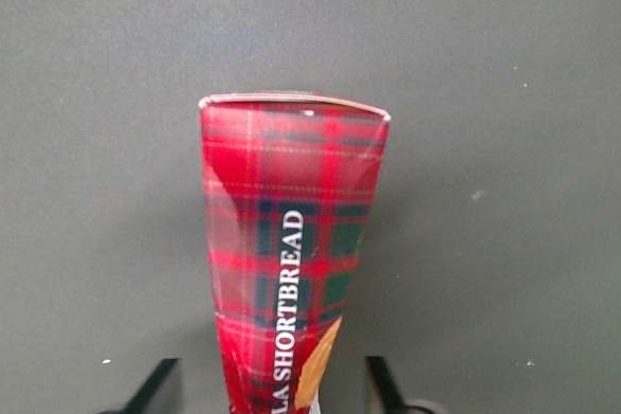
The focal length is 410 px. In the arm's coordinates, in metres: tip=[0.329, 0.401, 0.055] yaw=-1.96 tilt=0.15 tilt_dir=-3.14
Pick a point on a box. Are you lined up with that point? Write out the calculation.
Box: at (293, 244)
Spot straight below the gripper: (269, 368)
Gap right in the image ≈ 0.008 m
Gap up in the image ≈ 0.068 m
Image right, in the arm's axes = (cos(yaw), sin(yaw)) = (cos(-1.96), sin(-1.96)) = (-0.379, -0.925)
Image up, in the arm's axes = (-sin(yaw), cos(yaw)) = (0.925, -0.379)
Move = gap right × image right + gap up × image up = 0.008 × (-0.379, -0.925) + 0.068 × (0.925, -0.379) = (0.060, -0.033) m
Goal = tip + move = (0.329, 0.401) + (0.060, -0.033) = (0.389, 0.368) m
Distance to move = √(0.060² + (-0.033)²) = 0.068 m
Lined up (within 0.02 m)? 0.068 ≥ 0.02, so no
